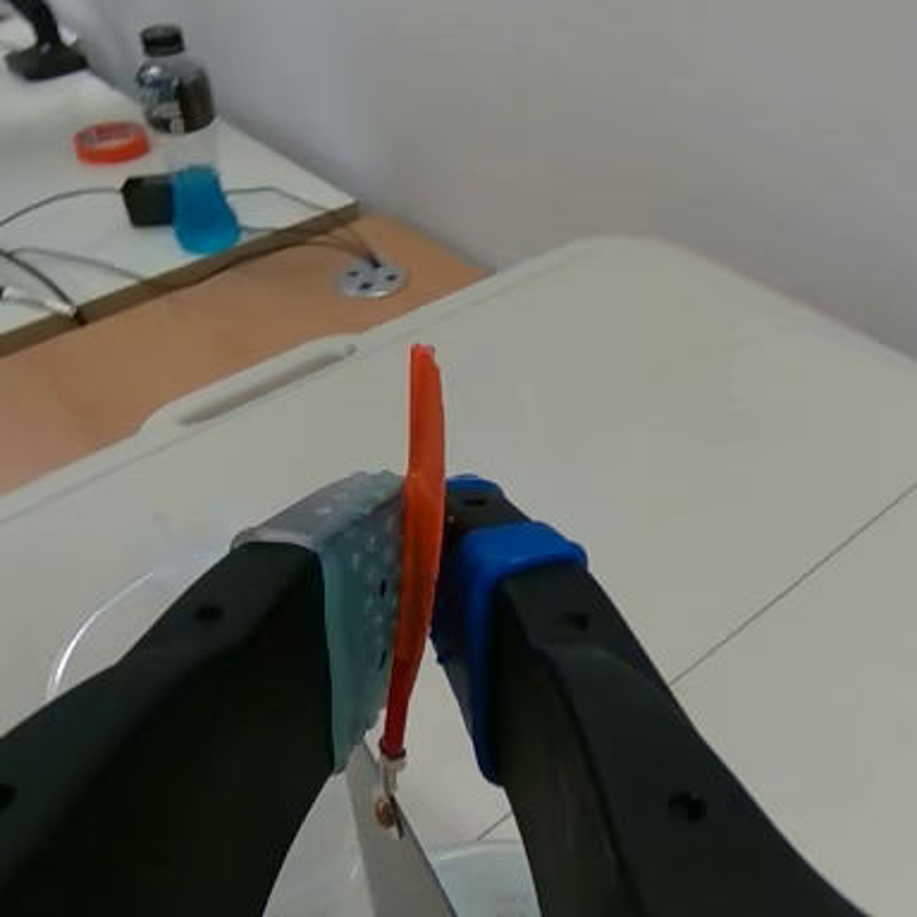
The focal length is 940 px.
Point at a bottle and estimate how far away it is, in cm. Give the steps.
Pixel: (175, 84)
Edges: (159, 27), (215, 252)
Apparent size = √((215 − 159)² + (252 − 27)²) = 232 px
Physical size ≈ 22.7 cm
Distance from the camera = focal length × physical size ÷ apparent size = 940 × 22.7 ÷ 232 = 92.0 cm
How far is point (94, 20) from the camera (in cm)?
145.9
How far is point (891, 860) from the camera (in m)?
0.31
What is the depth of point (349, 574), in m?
0.11
